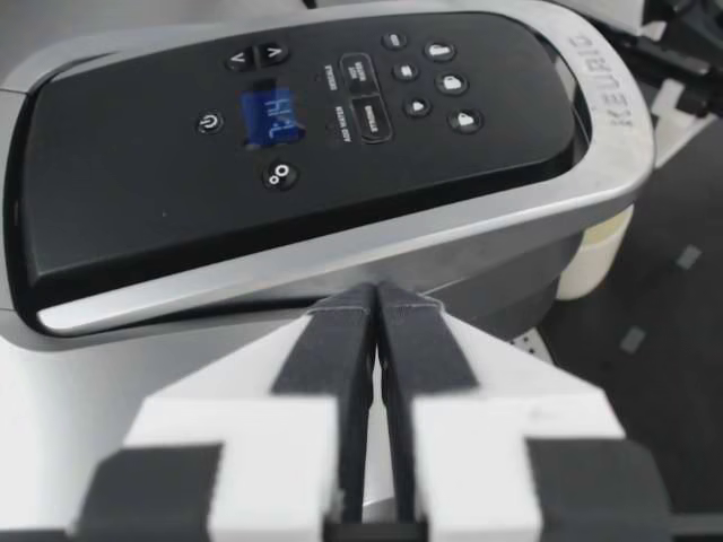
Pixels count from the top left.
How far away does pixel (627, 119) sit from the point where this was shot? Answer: Approximately 9.0 in.
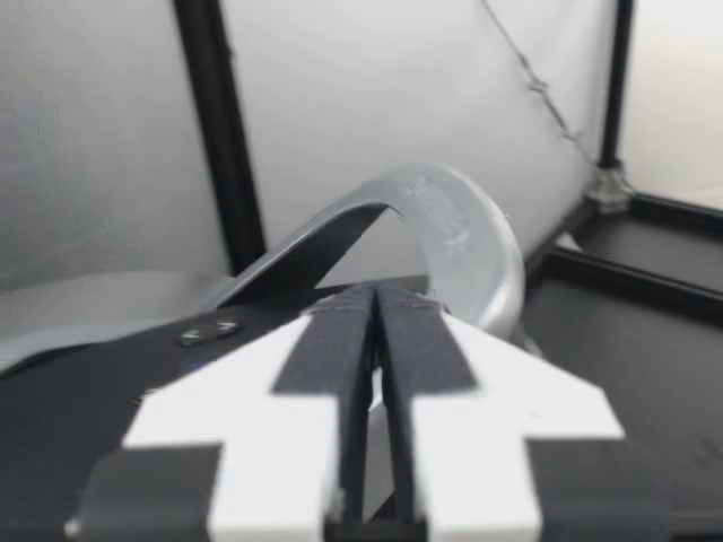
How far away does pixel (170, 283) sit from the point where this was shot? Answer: Approximately 11.8 in.
